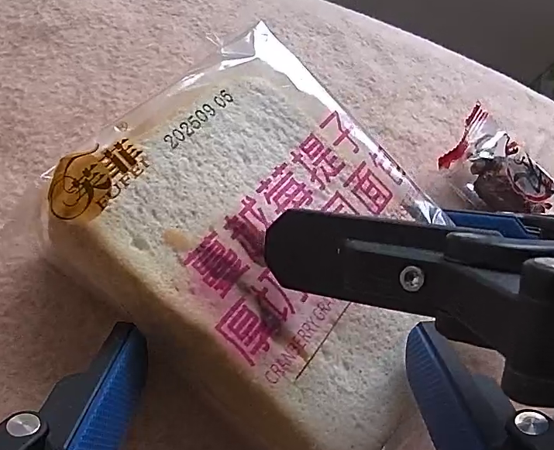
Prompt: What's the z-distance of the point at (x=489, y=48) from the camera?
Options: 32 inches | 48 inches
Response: 32 inches

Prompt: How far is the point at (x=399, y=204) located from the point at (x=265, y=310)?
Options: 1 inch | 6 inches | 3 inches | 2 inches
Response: 2 inches

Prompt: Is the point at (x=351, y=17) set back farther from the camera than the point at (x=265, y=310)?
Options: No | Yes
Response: Yes

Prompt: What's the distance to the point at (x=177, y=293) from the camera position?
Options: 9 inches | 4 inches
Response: 4 inches

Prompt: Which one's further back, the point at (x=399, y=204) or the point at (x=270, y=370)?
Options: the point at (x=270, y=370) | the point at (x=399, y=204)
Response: the point at (x=399, y=204)

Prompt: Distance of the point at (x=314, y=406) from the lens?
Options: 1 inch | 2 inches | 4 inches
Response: 4 inches

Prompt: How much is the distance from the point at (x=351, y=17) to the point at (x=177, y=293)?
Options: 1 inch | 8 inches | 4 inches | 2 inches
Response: 8 inches

